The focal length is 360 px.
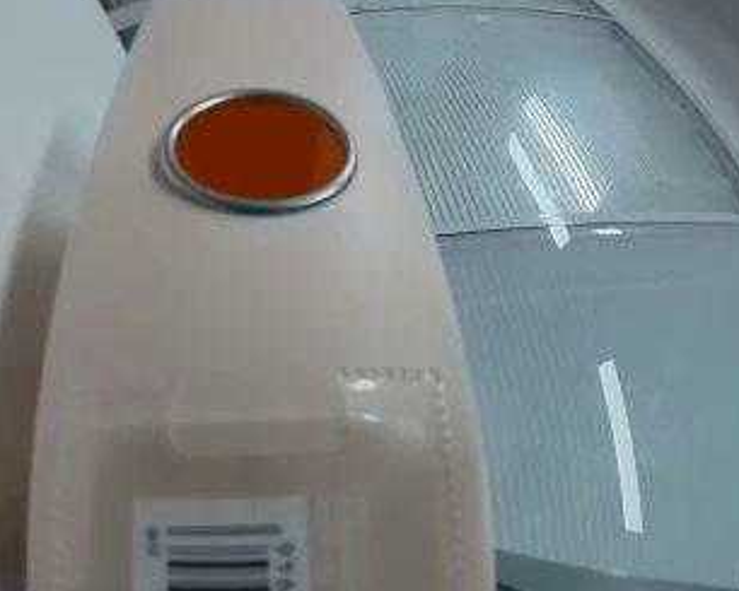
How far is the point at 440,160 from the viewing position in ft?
3.172

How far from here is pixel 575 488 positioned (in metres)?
0.634

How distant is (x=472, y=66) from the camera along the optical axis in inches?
46.49

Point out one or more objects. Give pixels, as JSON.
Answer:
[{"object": "board", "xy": [254, 353]}, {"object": "round orange sticker", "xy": [259, 150]}]

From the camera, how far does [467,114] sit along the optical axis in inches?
41.69

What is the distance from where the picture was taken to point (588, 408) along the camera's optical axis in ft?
2.312

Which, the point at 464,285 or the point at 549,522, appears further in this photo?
the point at 464,285

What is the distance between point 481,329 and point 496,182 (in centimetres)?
40.6

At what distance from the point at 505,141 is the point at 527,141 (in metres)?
0.067

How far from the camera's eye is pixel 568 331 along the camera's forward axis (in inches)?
30.47

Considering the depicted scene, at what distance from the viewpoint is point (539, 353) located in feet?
2.454

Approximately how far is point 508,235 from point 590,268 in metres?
0.208

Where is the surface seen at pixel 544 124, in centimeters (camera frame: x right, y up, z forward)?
(52.8, 50.8, 106.8)

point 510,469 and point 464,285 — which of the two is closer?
point 510,469

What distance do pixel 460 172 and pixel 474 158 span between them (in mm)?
72

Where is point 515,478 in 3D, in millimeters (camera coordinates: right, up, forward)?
(288, -327, 635)

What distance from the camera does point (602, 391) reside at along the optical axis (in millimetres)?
723
